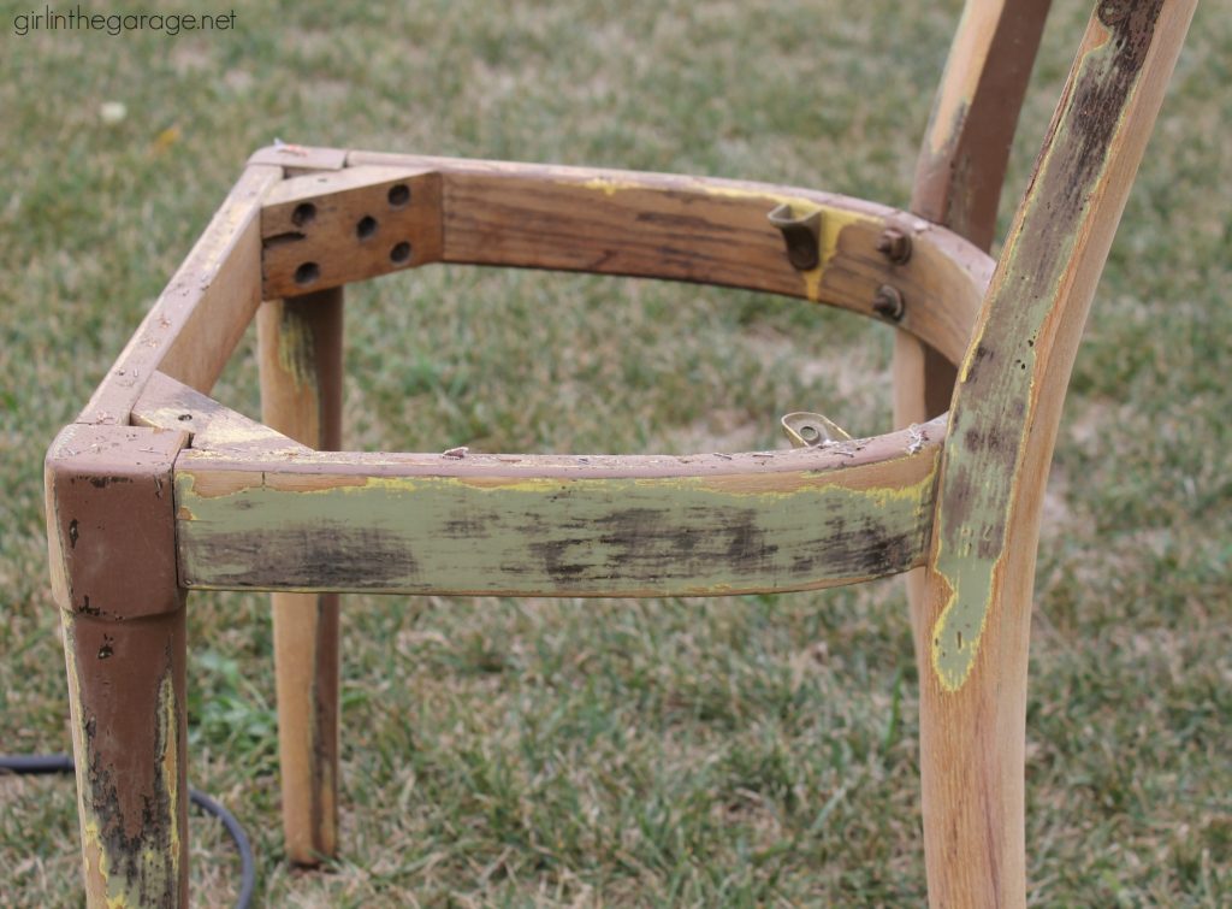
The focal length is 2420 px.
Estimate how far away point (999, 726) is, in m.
1.242
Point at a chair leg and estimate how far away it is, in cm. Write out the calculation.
Position in the image: (307, 614)
Endpoints: (302, 299), (312, 861)
Span in the image = √((312 - 302)² + (861 - 299)²) = 562 px
Real span ≈ 37.0 cm
Distance = focal length × real span / span in the image = 2420 × 37.0 / 562 = 159.3 cm
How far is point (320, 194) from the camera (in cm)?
143.8
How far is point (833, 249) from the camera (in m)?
1.464
